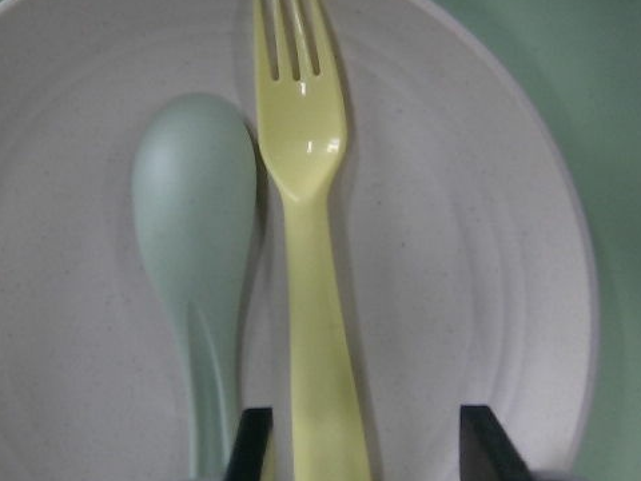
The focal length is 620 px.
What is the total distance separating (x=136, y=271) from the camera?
0.621ft

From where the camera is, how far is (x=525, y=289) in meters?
0.17

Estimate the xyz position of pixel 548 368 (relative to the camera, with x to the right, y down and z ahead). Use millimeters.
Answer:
(59, 33, 163)

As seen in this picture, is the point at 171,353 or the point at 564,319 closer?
the point at 564,319

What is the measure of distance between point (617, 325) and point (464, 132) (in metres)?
0.07

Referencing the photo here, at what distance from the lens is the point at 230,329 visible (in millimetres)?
182

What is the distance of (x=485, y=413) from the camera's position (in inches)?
5.82

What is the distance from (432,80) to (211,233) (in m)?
0.07

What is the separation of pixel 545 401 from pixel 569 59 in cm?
9.7

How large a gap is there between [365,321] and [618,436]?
0.08m

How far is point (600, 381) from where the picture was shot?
18.3 centimetres

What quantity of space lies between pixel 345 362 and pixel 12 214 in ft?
0.36

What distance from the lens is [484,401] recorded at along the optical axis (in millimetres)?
177

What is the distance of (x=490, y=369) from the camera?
0.577ft

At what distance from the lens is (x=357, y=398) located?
0.19 metres

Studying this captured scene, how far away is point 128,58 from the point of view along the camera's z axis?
0.586ft

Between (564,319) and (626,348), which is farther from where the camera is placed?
(626,348)

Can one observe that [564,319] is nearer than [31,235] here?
Yes

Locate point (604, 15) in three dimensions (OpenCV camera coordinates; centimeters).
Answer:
(8.2, -6.5, 17.7)

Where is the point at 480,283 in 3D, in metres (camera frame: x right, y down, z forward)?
(0.046, 0.012, 0.178)

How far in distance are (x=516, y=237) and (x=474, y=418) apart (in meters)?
0.05
